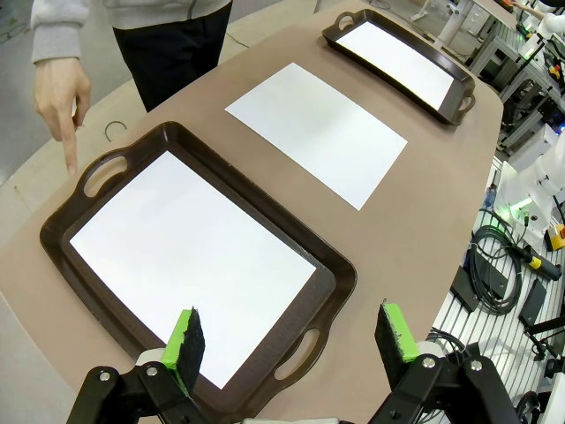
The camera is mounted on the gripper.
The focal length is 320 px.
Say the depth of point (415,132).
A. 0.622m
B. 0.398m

A

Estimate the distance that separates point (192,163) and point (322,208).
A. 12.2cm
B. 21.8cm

B

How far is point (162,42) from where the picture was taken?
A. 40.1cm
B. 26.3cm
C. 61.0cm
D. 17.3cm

C

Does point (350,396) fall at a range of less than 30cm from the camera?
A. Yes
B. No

B

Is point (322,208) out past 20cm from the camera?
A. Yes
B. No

A

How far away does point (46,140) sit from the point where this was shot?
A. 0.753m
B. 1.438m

B

